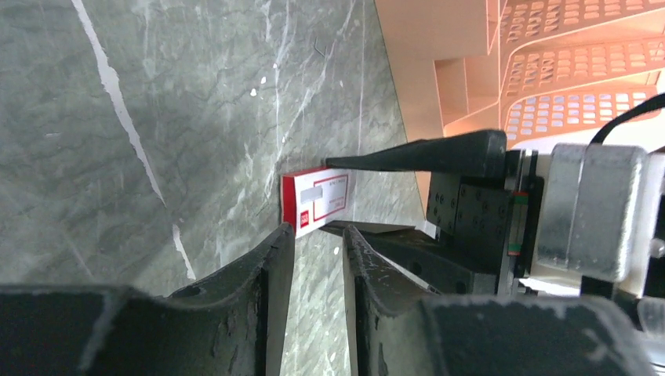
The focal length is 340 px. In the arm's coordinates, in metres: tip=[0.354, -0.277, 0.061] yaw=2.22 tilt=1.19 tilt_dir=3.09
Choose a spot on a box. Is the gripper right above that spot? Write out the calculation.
Box: pixel (317, 188)
Where the gripper would land: (232, 216)
Error right in the image ≈ 0.059 m
Error up in the image ≈ 0.012 m
Image right, in the arm's axes = (cos(yaw), sin(yaw)) = (cos(2.22), sin(2.22)) = (-0.605, 0.797)
Image up, in the arm's axes = (-sin(yaw), cos(yaw)) = (-0.797, -0.605)
Move = error right · image right + error up · image up = 0.059 · (-0.605, 0.797) + 0.012 · (-0.797, -0.605) = (-0.045, 0.040) m
New position = tip + move = (0.354, -0.277) + (-0.045, 0.040) = (0.309, -0.237) m
Length of the move = √((-0.045)² + 0.040²) = 0.060 m
Lined up (within 0.02 m)? 0.060 ≥ 0.02, so no
